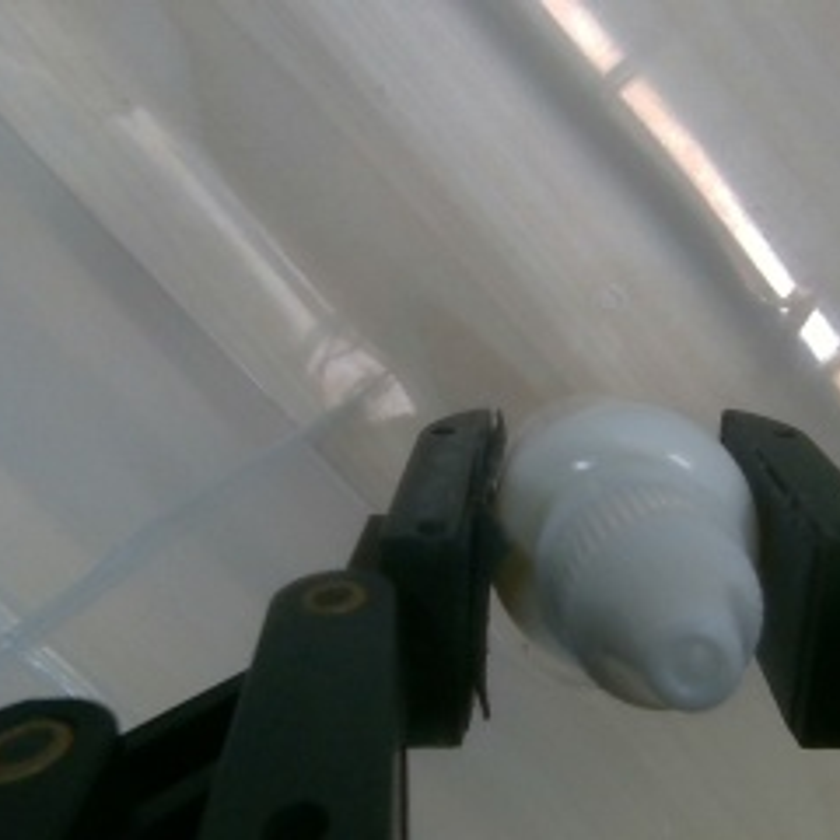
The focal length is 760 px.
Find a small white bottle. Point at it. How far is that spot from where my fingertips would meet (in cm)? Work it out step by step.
Where the fingertips would meet: at (594, 464), depth: about 11.2 cm
Small white bottle: at (624, 582), depth: about 7.2 cm
Forward = object depth - fingertip depth = 7.2 - 11.2 = -4.0 cm
Right of the fingertips: about 0.0 cm
Down from the fingertips: about 0.9 cm
Distance = sqrt(forward^2 + right^2 + down^2) = sqrt((-4.0)^2 + 0.0^2 + 0.9^2) = 4.1 cm
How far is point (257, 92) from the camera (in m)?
0.150
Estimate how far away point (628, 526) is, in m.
0.075
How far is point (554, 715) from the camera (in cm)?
18.2
